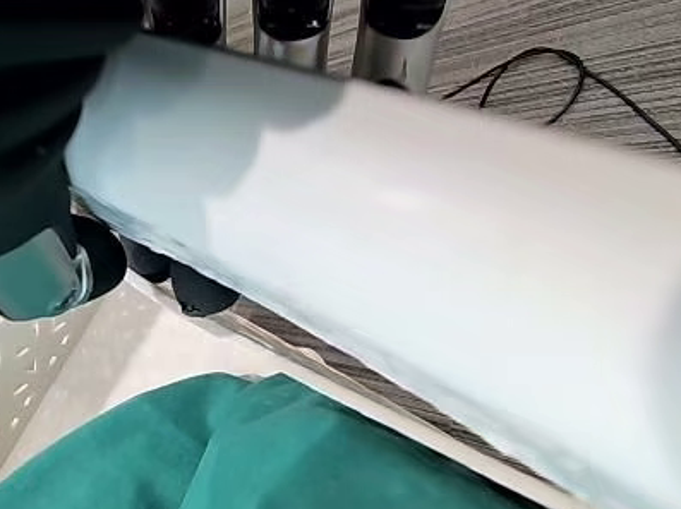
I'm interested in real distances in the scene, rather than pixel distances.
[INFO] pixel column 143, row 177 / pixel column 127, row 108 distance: 1.0cm
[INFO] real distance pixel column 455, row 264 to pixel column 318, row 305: 1.7cm
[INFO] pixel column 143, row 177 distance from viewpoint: 7.1cm
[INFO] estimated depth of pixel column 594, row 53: 78.9cm
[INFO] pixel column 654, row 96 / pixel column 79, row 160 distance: 78.4cm
